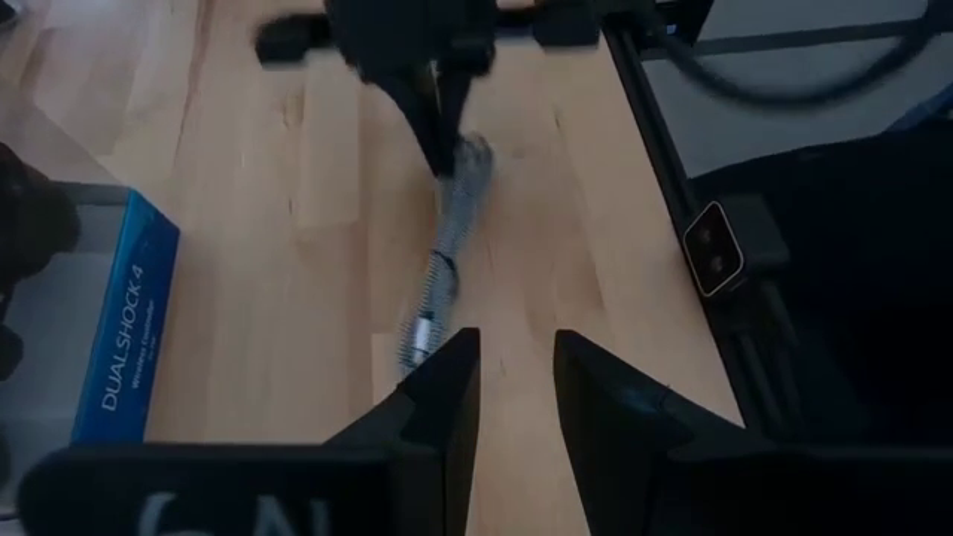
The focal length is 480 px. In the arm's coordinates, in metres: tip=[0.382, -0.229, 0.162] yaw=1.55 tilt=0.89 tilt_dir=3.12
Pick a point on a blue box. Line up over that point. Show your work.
Blue box: at (87, 307)
Spot straight below the gripper: (502, 474)
Offset right in the picture ≈ -0.209 m
Offset up in the picture ≈ 0.070 m
Picture right, in the arm's axes = (cos(yaw), sin(yaw)) = (cos(1.55), sin(1.55)) = (0.021, 1.000)
Picture up, in the arm's axes = (-sin(yaw), cos(yaw)) = (-1.000, 0.021)
Move = offset right × picture right + offset up × picture up = -0.209 × (0.021, 1.000) + 0.070 × (-1.000, 0.021) = (-0.074, -0.208) m
New position = tip + move = (0.382, -0.229) + (-0.074, -0.208) = (0.308, -0.437) m
Length of the move = √((-0.074)² + (-0.208)²) = 0.221 m
Already lined up (within 0.02 m)? 0.221 ≥ 0.02, so no
